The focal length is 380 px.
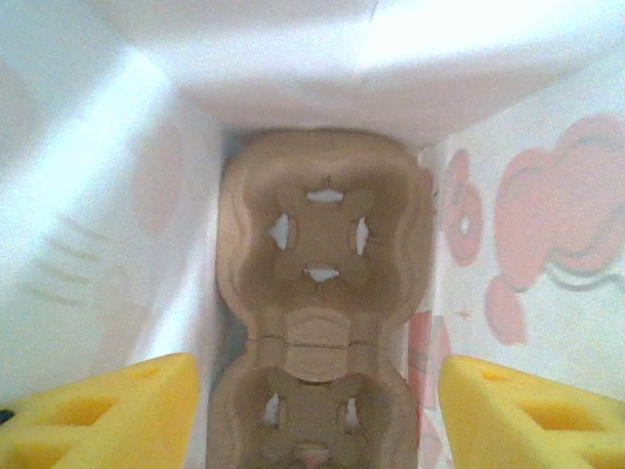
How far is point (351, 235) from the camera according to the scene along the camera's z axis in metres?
0.227

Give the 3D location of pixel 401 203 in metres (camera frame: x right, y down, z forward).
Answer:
(0.042, -0.014, 0.180)

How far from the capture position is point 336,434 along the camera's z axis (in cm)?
23.0

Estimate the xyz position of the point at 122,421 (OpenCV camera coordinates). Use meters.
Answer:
(-0.031, 0.031, 0.061)

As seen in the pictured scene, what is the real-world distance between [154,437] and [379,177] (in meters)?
0.148

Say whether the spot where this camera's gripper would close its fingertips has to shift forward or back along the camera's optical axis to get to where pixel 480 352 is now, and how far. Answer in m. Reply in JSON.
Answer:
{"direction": "forward", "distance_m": 0.039}

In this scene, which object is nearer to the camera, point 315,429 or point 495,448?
point 495,448

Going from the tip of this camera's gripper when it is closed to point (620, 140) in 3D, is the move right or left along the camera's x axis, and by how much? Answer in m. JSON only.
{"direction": "right", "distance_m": 0.071}

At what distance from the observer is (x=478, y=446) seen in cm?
7.3

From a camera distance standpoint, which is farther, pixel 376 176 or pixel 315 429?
pixel 315 429

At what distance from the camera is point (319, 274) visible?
22.9 cm

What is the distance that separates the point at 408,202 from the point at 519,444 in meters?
0.128

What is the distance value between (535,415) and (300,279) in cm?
16.3

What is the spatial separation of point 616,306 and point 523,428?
0.141ft

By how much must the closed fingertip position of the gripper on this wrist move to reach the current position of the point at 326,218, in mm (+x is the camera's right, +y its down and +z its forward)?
(7, -44, 134)

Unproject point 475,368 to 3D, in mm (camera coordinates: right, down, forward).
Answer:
(34, 28, 80)

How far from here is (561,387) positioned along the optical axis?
0.235 ft

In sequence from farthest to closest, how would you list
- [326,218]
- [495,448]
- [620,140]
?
1. [326,218]
2. [620,140]
3. [495,448]

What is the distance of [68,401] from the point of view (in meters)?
0.069

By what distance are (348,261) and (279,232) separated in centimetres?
4.4

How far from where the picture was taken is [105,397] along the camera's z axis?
0.230 ft

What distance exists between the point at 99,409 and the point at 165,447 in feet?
0.050

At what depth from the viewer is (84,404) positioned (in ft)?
0.232

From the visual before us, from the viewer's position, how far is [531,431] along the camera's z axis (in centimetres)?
5.9

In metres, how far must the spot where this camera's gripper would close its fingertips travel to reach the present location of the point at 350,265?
0.137

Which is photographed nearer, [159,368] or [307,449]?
[159,368]

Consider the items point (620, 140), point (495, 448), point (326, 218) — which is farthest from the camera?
point (326, 218)
